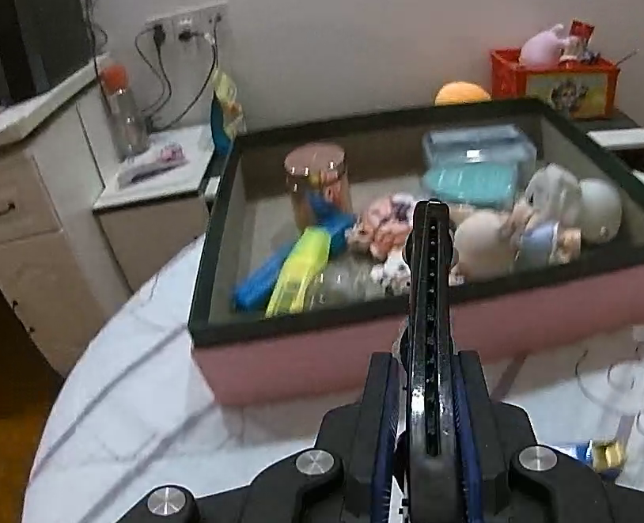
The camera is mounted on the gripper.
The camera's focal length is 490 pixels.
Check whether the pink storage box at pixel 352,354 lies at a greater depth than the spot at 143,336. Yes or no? No
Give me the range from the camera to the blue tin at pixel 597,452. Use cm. 17.2cm
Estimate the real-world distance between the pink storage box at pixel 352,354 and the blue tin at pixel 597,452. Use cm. 12.3cm
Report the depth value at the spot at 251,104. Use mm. 1341mm
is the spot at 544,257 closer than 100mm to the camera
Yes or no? No
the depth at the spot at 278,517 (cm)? 6.7cm
